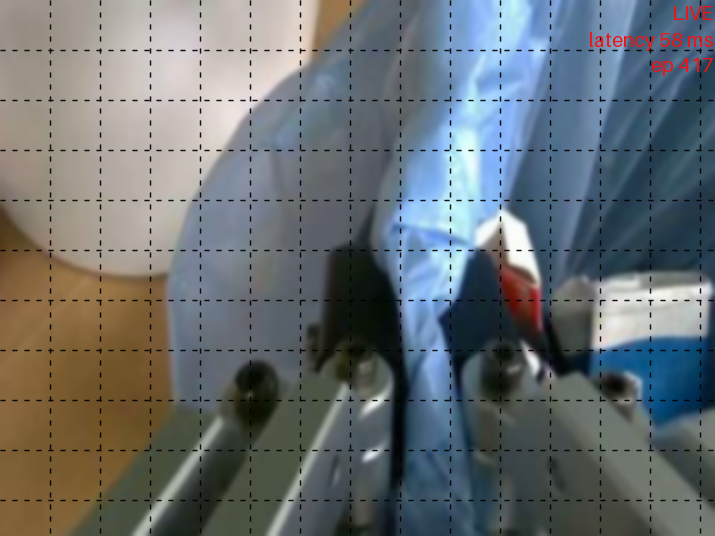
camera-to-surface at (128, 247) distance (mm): 444
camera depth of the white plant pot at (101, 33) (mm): 289
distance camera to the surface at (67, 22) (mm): 281
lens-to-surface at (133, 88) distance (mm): 324
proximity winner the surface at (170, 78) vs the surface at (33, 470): surface at (170, 78)
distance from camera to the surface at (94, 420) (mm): 432
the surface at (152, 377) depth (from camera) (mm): 453
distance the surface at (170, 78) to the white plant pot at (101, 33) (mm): 48
